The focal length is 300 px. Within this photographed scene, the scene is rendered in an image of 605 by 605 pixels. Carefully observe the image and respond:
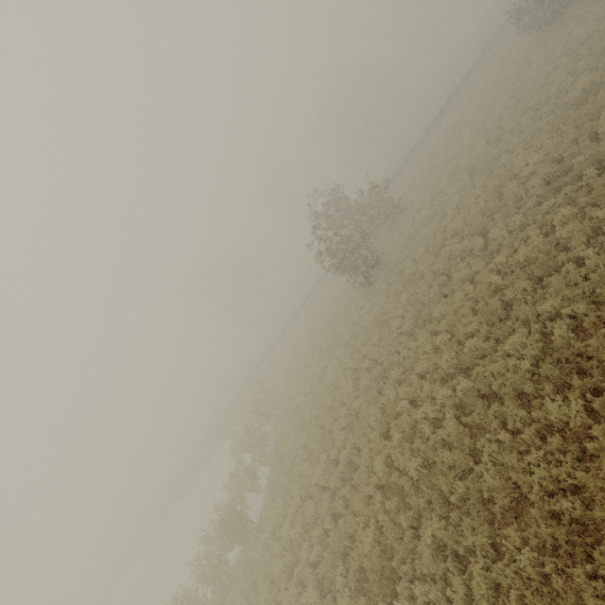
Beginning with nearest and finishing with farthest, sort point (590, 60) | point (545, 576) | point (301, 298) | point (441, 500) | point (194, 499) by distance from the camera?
point (545, 576)
point (441, 500)
point (590, 60)
point (194, 499)
point (301, 298)

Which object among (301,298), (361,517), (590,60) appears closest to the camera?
(361,517)

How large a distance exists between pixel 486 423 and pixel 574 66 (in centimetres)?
1840

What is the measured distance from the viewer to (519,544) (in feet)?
19.2

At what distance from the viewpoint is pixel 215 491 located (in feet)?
87.9

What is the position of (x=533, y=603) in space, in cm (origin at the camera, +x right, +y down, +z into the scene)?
(391, 509, 511)

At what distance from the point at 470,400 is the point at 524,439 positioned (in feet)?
5.51

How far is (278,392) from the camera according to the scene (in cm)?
2523

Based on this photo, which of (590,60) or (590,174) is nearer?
(590,174)

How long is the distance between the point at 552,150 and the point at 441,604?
51.3ft

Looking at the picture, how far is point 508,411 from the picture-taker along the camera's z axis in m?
7.55

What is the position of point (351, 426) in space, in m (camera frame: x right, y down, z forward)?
(2.12, 5.41, 13.17)

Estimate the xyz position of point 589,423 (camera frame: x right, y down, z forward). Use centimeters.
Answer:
(576, 242, 607)

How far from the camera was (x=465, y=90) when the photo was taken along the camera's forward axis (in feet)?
102

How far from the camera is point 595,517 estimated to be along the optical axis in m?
5.29

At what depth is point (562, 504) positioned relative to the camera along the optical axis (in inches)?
227

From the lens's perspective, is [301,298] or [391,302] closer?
[391,302]

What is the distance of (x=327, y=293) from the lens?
29500mm

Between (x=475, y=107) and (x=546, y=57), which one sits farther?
(x=475, y=107)
